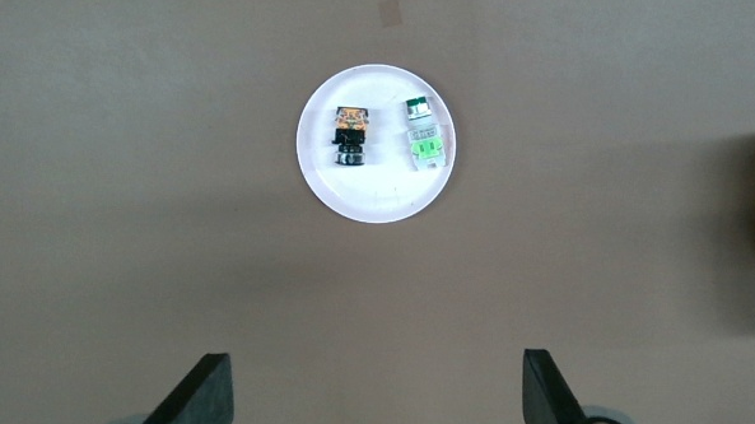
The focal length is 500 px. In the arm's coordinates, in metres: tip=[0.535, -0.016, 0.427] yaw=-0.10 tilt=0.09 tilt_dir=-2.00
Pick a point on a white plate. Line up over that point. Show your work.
White plate: pixel (383, 190)
Spot straight below the gripper: (413, 165)
Offset right in the image ≈ -0.036 m
Offset up in the image ≈ -0.030 m
Image right, in the arm's axes = (cos(yaw), sin(yaw)) = (cos(-0.10), sin(-0.10)) = (0.995, -0.100)
Image up, in the arm's axes = (-sin(yaw), cos(yaw)) = (0.100, 0.995)
Move = offset right × image right + offset up × image up = -0.036 × (0.995, -0.100) + (-0.030) × (0.100, 0.995) = (-0.039, -0.026) m
Goal = tip + move = (0.535, -0.016) + (-0.039, -0.026) = (0.496, -0.042) m
Distance to move = √((-0.039)² + (-0.026)²) = 0.047 m
Lined up before moving (within 0.02 m)? 0.047 ≥ 0.02, so no
